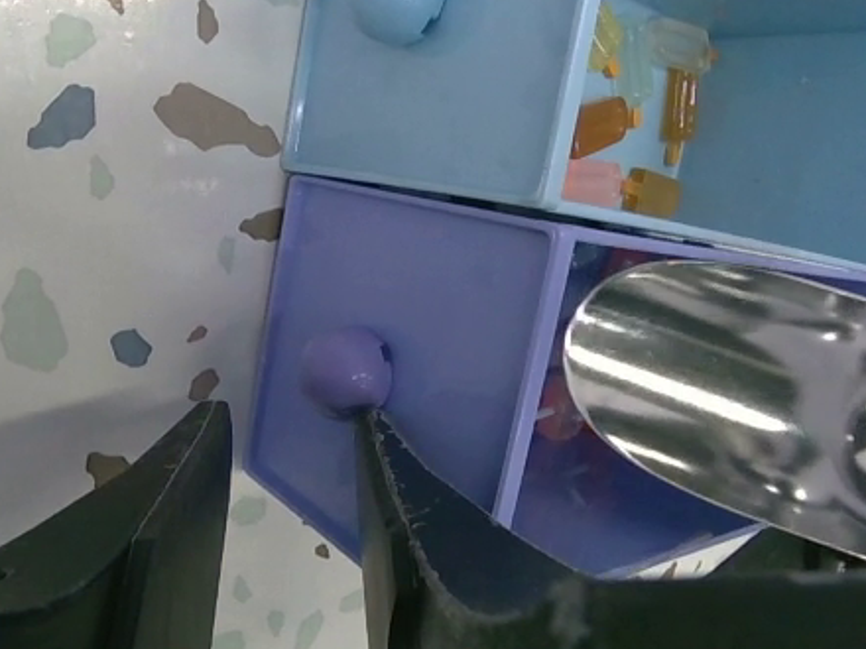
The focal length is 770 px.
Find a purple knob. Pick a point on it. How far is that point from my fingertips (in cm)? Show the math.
Where the fingertips would meet: at (290, 418), depth: about 14.8 cm
Purple knob: at (345, 370), depth: about 14.5 cm
Ahead = object depth - fingertip depth = 14.5 - 14.8 = -0.3 cm
Right of the fingertips: about 1.0 cm
Down from the fingertips: about -0.9 cm
Distance = sqrt(ahead^2 + right^2 + down^2) = sqrt((-0.3)^2 + 1.0^2 + (-0.9)^2) = 1.4 cm
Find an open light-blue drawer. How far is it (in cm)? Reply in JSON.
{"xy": [459, 71], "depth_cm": 13.3}
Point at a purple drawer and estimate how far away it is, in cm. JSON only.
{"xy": [420, 347], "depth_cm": 13.9}
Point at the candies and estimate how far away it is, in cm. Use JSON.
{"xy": [601, 126], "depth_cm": 23.1}
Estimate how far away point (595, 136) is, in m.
0.231
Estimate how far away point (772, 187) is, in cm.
24.4
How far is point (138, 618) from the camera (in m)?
0.074
